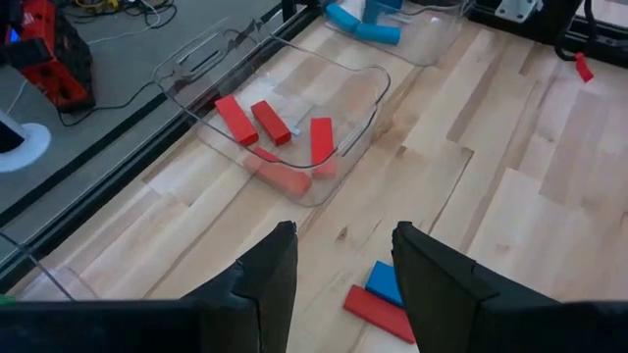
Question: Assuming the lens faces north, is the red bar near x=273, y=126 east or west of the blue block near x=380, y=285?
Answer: west

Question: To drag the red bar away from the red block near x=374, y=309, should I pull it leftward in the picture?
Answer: yes

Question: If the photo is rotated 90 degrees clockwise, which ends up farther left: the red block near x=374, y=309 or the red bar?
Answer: the red block

